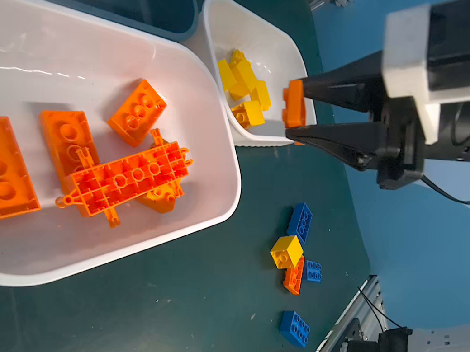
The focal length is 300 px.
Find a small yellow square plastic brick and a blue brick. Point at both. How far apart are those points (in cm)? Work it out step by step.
Small yellow square plastic brick: pixel (287, 252), depth ≈ 45.6 cm
Blue brick: pixel (292, 327), depth ≈ 45.3 cm
Difference across the image ≈ 10.3 cm
Depth difference = 45.6 - 45.3 = 0.3 cm
Total distance = sqrt(difference across the image^2 + depth difference^2) = sqrt(10.3^2 + 0.3^2) = 10.3 cm
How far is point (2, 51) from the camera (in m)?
0.214
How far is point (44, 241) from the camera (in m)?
0.228
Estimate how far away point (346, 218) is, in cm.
75.1
